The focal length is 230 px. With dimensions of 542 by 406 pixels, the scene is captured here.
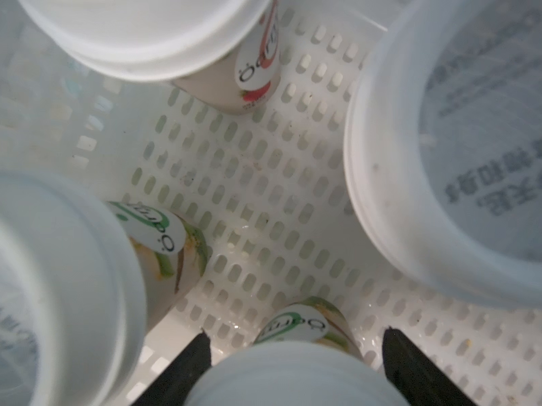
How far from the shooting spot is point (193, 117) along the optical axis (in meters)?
0.13

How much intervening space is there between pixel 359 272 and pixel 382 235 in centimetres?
8.0

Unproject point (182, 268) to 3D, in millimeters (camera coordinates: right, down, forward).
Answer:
(-39, 28, 106)

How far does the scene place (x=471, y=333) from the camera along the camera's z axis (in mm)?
111

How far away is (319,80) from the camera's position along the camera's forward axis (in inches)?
4.84

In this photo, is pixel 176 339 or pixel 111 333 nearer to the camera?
pixel 111 333

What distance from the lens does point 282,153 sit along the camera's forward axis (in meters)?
0.13

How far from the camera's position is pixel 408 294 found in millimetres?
116

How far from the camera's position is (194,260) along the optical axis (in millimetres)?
116

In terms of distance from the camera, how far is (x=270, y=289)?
13.0 centimetres

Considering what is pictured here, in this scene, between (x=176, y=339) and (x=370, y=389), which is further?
(x=176, y=339)

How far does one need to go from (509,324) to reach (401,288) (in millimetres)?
58

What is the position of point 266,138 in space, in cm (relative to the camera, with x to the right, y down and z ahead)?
(-0.1, -3.3, 12.8)

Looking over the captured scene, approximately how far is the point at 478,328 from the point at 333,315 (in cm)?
8.3

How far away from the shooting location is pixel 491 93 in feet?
0.15

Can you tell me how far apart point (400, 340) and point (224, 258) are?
9.4 cm
